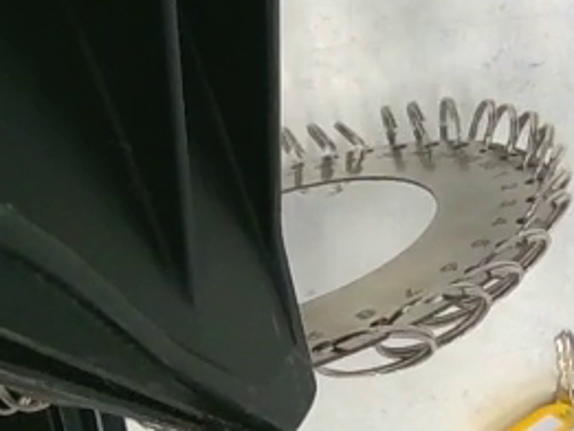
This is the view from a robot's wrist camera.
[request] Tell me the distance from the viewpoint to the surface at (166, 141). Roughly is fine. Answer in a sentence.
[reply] In this image, the depth of the surface at (166, 141) is roughly 10 centimeters.
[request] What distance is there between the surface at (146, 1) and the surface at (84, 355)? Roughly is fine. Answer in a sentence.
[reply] The segment joining the surface at (146, 1) and the surface at (84, 355) has a length of 4 centimeters.
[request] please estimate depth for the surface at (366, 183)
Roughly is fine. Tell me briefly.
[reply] The surface at (366, 183) sits 33 centimeters from the camera.
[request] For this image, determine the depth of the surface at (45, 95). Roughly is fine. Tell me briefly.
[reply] The surface at (45, 95) sits 9 centimeters from the camera.
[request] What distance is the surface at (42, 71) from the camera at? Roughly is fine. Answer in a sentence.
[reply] Along the camera's viewing axis, the surface at (42, 71) is 9 centimeters out.
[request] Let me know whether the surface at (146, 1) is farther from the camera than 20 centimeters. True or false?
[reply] False
